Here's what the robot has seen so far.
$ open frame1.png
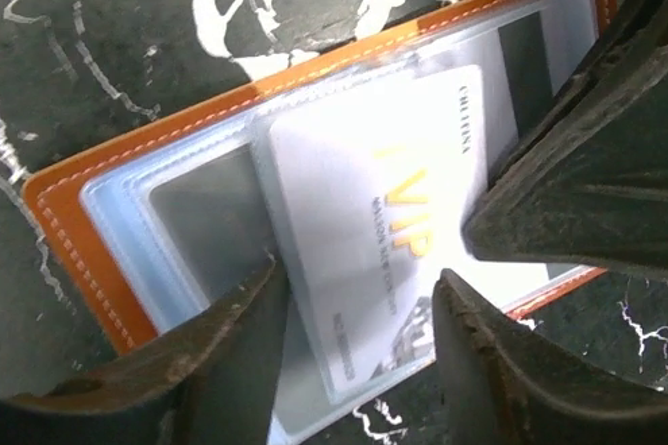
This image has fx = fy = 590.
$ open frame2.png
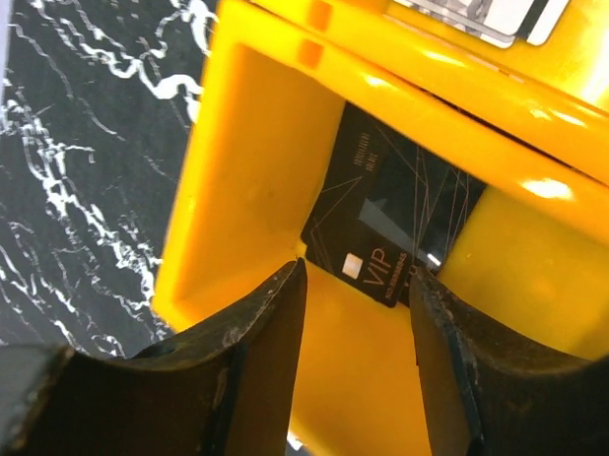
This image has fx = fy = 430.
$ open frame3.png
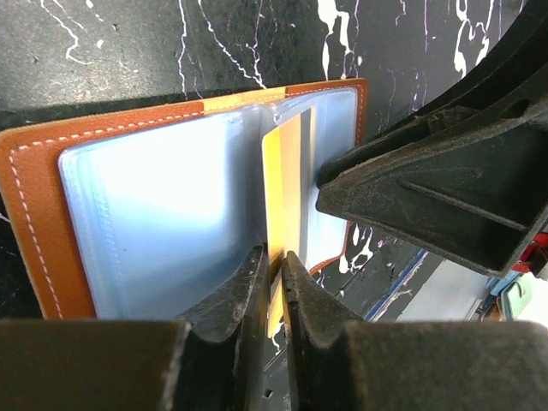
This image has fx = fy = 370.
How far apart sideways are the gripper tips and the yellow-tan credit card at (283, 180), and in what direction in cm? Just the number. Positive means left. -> -0.4
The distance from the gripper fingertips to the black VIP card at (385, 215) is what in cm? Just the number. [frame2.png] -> 5.1
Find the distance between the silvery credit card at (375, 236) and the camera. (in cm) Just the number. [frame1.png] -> 15.3
